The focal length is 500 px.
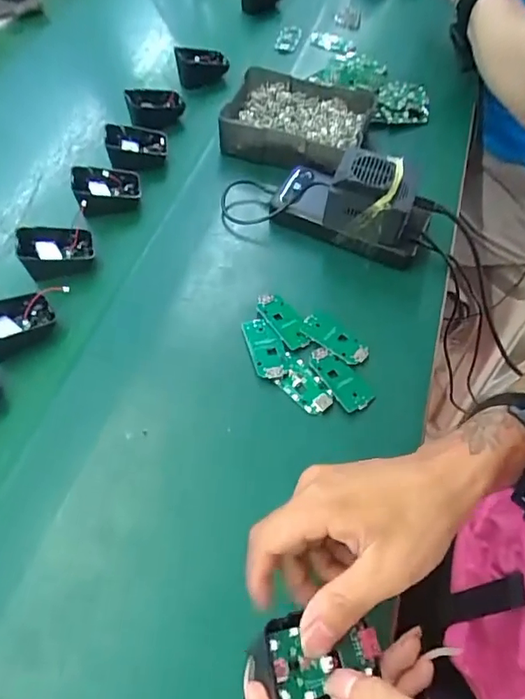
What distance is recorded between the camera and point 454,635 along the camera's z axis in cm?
42.4

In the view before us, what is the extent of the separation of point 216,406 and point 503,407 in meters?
0.214

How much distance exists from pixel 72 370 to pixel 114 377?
0.142 ft

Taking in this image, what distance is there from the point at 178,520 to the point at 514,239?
687mm

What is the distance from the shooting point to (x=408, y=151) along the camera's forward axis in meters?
0.658

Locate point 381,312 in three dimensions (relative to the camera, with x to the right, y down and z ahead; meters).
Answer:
(0.112, -0.035, 0.469)

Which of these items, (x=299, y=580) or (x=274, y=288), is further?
(x=274, y=288)

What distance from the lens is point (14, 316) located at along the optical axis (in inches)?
17.64

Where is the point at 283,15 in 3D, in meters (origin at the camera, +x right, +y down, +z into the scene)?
(0.035, -0.563, 0.837)

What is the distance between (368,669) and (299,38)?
0.815m

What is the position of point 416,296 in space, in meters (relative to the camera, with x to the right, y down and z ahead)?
(0.148, -0.051, 0.477)

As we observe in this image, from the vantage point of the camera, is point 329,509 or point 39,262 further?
point 39,262

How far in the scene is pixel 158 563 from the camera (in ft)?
1.232

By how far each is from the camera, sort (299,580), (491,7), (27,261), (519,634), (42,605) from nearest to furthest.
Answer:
1. (299,580)
2. (42,605)
3. (519,634)
4. (27,261)
5. (491,7)

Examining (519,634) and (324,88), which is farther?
(324,88)

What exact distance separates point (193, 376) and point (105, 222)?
0.734ft

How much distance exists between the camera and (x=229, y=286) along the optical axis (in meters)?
0.485

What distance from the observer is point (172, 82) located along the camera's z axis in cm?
64.1

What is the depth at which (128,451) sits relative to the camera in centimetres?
38.9

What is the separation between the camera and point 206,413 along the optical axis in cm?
40.7

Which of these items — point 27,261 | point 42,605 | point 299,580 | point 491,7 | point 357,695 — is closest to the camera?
point 357,695

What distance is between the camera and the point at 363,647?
10.47 inches
